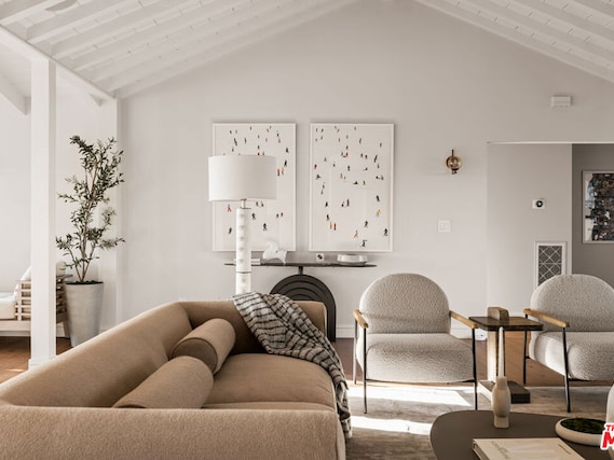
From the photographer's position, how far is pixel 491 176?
7826mm

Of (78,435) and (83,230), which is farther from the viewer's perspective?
(83,230)

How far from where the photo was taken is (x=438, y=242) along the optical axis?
20.8 feet

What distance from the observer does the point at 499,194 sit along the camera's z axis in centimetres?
783

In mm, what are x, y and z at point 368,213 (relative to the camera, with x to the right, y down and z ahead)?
(625, -165, 6296)

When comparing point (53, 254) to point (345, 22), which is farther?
point (345, 22)

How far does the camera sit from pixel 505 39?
6.32 metres

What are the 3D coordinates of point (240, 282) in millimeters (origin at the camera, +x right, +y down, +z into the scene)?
(-459, 363, 4250)

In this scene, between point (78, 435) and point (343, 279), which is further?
point (343, 279)

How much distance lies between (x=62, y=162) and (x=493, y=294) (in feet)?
17.5

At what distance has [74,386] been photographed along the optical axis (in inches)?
71.8

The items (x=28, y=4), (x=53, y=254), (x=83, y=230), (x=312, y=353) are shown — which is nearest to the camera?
(x=312, y=353)

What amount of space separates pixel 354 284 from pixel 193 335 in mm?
3702

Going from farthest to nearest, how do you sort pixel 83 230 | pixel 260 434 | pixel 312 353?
pixel 83 230 → pixel 312 353 → pixel 260 434

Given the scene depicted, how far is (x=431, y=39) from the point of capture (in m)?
6.34

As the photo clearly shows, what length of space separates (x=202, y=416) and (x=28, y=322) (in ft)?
15.9

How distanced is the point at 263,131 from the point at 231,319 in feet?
10.2

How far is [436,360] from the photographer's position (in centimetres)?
363

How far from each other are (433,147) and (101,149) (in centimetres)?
336

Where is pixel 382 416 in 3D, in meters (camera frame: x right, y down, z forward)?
(0.45, 1.12, 3.71)

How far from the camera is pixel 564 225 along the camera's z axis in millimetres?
7739

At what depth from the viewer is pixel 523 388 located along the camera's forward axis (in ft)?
13.6

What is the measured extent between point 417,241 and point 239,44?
2710 mm
